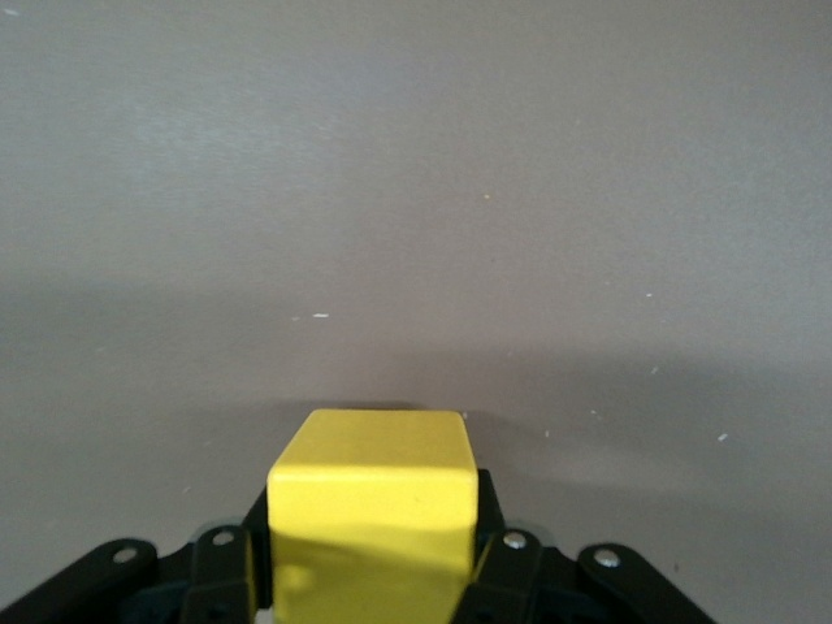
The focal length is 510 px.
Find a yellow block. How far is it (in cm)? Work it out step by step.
Position in the image: (373, 488)
Edges: (269, 516), (476, 516)
Span in the image = 476 - 269 = 207 px
Physical span ≈ 5.0 cm
Depth = focal length · physical span / span in the image = 510 · 5.0 / 207 = 12.3 cm
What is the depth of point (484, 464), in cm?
18.5
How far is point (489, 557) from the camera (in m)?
0.110
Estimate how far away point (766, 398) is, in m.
0.178
